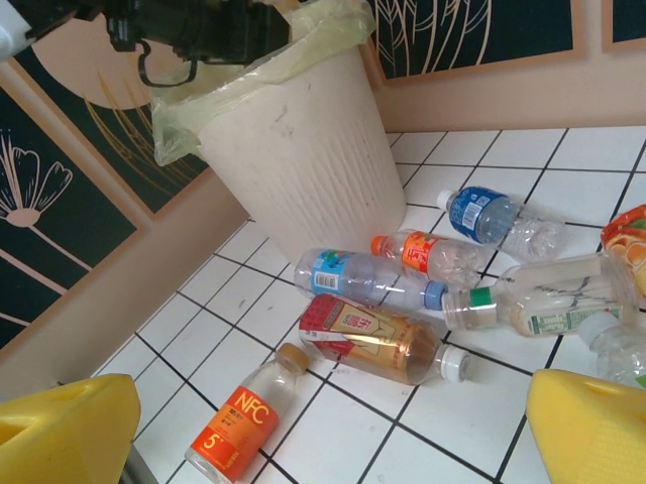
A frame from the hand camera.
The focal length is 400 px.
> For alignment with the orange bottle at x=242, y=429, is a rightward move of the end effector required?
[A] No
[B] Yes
[A]
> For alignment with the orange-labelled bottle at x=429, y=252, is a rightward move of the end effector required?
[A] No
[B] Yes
[B]
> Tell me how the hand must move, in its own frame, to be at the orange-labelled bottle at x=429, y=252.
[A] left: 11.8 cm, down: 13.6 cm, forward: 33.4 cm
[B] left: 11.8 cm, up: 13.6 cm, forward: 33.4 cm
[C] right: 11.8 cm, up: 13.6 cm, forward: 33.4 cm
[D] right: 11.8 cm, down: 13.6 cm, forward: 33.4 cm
[D]
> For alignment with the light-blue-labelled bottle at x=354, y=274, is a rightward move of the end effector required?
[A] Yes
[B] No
[A]
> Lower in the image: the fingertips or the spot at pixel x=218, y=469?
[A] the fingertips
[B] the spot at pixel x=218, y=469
[B]
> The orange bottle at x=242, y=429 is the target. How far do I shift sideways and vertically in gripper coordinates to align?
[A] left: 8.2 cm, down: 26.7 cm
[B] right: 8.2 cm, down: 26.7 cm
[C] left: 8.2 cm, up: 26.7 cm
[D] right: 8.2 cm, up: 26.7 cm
[A]
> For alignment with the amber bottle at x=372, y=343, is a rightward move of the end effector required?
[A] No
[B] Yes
[B]
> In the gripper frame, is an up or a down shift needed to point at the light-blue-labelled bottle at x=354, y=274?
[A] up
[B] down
[B]
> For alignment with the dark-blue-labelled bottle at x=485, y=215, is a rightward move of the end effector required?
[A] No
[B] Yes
[B]
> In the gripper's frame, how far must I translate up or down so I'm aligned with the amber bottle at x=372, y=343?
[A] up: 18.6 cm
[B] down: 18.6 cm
[B]
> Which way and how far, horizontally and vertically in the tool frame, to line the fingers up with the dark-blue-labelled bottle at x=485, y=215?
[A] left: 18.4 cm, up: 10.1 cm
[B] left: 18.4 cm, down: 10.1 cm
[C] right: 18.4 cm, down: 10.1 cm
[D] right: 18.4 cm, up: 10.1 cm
[C]
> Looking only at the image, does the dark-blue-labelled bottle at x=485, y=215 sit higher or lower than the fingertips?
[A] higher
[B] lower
[A]
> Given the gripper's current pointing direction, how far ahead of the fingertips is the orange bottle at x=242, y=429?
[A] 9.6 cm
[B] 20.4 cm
[B]
